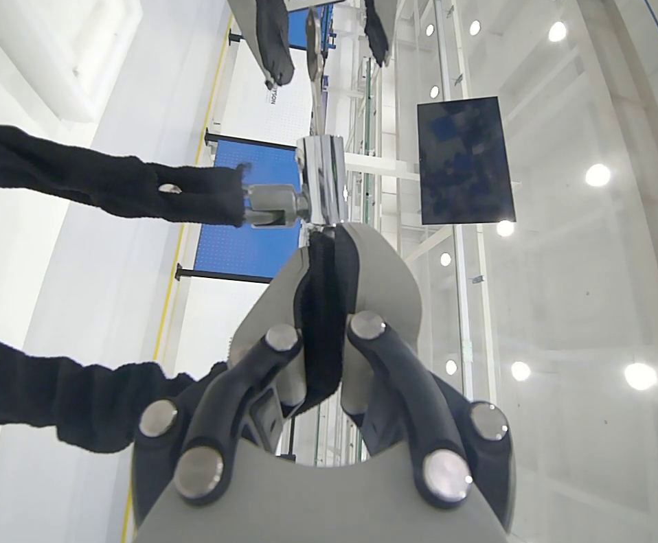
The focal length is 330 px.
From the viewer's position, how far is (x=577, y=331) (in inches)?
129.13

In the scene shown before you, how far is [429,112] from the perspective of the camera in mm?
2854

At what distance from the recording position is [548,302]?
352.6cm

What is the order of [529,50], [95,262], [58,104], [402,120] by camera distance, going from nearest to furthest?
[58,104] < [95,262] < [529,50] < [402,120]

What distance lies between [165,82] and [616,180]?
413.4 cm

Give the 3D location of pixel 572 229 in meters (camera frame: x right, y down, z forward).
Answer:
(2.632, -0.435, 3.373)

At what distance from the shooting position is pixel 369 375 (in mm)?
86

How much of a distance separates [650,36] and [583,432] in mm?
4069

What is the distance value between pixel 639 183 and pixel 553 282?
1.266 m

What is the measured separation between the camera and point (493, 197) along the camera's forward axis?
2.552 meters

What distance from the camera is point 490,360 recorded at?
372.2 cm

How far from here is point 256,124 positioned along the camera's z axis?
350.3cm

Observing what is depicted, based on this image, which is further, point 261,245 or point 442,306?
point 442,306

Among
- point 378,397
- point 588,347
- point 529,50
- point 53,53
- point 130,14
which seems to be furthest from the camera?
point 529,50

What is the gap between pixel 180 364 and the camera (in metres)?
2.676

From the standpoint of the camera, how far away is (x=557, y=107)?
3513 mm

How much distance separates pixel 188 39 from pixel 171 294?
6.471 ft

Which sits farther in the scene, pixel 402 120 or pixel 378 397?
pixel 402 120

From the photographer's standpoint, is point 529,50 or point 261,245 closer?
point 261,245

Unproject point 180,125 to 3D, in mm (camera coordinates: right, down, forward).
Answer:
(-1142, -1110, 2492)

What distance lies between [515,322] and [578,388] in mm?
882

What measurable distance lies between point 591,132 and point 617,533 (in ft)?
12.916

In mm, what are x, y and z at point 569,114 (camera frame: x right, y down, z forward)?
(2718, -1760, 3412)
